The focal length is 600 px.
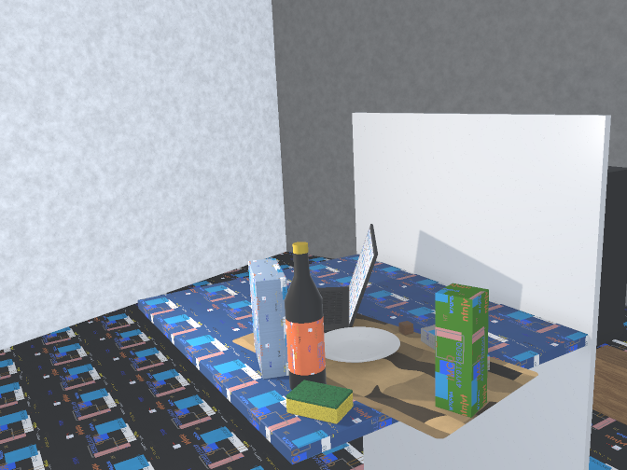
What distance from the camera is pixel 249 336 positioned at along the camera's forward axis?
1520mm

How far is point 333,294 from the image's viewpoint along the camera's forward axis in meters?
1.76

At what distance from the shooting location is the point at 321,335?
120.2cm

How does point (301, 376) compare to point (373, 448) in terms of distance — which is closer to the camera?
point (301, 376)

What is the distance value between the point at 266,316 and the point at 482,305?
445 mm

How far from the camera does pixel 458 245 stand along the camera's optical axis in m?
1.76

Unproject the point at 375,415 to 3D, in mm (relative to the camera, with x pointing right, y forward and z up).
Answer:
(115, 1113, -335)

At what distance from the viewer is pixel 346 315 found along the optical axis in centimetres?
158.8

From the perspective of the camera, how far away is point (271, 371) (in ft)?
4.21

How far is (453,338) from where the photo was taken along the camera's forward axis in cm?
107.1

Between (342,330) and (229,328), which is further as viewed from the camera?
(229,328)

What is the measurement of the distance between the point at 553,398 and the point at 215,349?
87.6cm

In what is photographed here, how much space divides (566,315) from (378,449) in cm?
114.1

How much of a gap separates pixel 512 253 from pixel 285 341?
27.00 inches

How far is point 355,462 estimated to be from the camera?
2.54 m

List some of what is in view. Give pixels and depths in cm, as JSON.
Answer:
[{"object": "plate", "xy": [359, 344], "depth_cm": 142.0}, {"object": "bottle", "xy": [304, 324], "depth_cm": 117.7}, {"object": "box", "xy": [461, 348], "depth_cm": 106.5}]

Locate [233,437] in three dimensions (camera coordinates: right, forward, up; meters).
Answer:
(-0.366, 2.788, -0.932)

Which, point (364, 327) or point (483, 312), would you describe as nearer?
point (483, 312)
